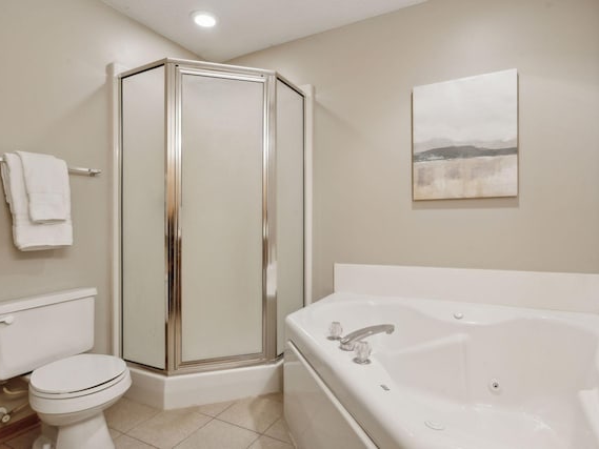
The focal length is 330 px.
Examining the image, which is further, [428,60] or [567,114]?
[428,60]

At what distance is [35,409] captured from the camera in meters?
1.38

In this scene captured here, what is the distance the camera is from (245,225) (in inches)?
85.4

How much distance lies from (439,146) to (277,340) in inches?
64.2

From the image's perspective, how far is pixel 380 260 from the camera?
2298 mm

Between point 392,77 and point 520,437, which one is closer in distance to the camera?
point 520,437

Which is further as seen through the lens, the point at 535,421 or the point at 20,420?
the point at 20,420

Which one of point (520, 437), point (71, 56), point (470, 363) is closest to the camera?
point (520, 437)

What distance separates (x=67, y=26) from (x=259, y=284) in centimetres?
191

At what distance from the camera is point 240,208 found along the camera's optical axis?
2.16 m

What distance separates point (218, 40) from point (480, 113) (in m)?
1.98

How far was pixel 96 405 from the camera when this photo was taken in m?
1.42

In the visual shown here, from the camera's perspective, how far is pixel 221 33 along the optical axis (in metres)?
2.51

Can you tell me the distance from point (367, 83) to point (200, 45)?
1.41 metres

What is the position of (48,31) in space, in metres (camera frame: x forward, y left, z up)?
(1.86, 1.40, 1.08)

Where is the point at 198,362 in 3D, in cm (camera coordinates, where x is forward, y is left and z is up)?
(206, 62, -85)

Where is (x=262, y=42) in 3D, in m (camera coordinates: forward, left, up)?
(2.64, 0.29, 1.44)

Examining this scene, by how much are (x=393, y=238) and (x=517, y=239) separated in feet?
2.31

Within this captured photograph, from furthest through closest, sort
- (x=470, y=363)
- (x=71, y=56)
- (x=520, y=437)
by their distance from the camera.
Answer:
(x=71, y=56)
(x=470, y=363)
(x=520, y=437)

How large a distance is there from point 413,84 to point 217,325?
2015 millimetres

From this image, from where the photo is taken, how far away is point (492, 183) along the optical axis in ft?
6.39

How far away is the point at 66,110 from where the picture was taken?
195 centimetres

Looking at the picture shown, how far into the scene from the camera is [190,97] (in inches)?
80.6
